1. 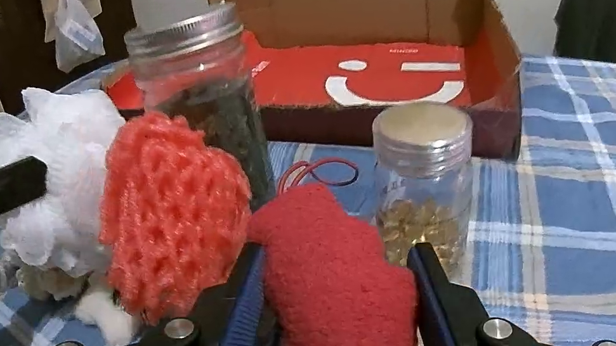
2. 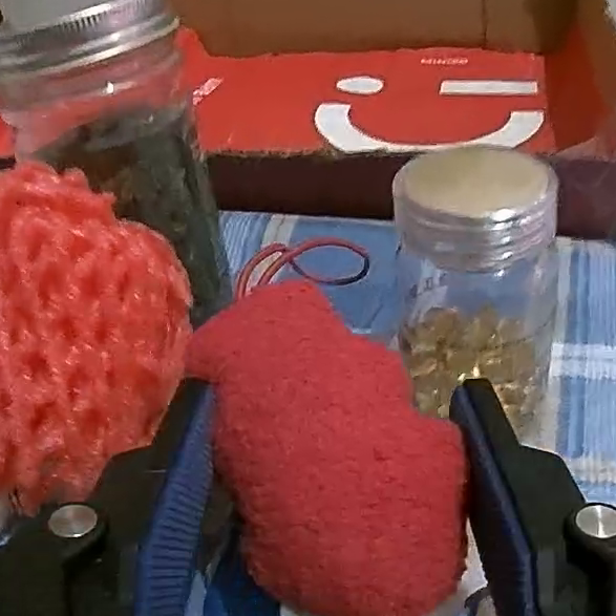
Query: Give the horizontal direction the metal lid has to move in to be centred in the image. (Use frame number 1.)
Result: left
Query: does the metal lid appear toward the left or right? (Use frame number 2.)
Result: right
